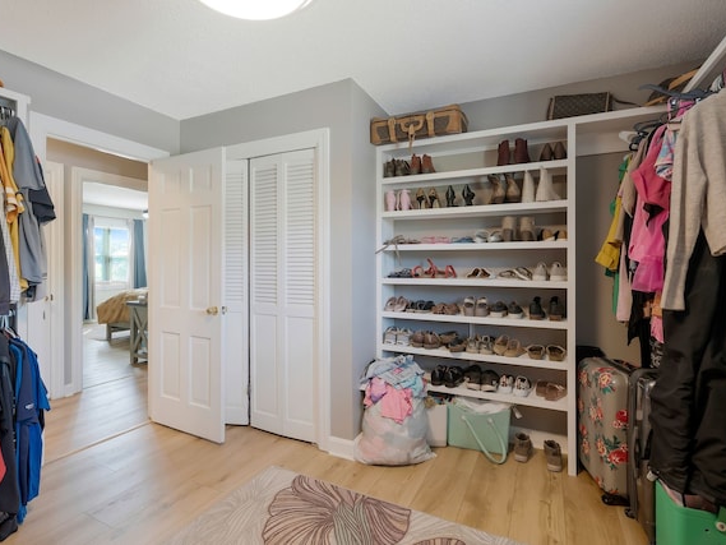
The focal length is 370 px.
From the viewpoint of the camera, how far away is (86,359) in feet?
14.9

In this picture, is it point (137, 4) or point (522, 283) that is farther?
point (522, 283)

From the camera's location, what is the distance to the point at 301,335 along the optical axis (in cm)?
252

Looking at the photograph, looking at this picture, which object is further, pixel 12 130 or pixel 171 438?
pixel 171 438

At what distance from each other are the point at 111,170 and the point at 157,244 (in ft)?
5.75

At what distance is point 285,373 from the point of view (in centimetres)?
258

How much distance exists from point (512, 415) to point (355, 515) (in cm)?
128

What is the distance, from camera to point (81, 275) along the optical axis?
11.8 ft

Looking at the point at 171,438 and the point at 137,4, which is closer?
the point at 137,4

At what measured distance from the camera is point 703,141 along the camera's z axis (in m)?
1.36

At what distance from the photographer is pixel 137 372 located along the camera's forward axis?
410 centimetres

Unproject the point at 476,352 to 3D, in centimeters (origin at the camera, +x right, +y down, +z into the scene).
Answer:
(74, 53, 243)

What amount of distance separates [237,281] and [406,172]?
1.47 m

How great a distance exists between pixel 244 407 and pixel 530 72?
9.73 ft

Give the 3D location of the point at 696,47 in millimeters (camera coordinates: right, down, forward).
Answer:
(1777, -1200, 2018)

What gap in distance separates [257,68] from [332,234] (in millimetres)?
1070

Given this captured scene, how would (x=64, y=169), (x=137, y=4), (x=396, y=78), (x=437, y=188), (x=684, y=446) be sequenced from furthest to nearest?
(x=64, y=169) → (x=437, y=188) → (x=396, y=78) → (x=137, y=4) → (x=684, y=446)

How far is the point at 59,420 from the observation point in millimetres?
2815

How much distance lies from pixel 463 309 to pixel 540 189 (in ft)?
2.92

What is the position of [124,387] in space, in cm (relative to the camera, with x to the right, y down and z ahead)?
(-238, 114, 360)

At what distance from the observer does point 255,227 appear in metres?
2.68

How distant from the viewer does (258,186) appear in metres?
2.66

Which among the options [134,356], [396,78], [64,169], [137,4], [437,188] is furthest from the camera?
[134,356]
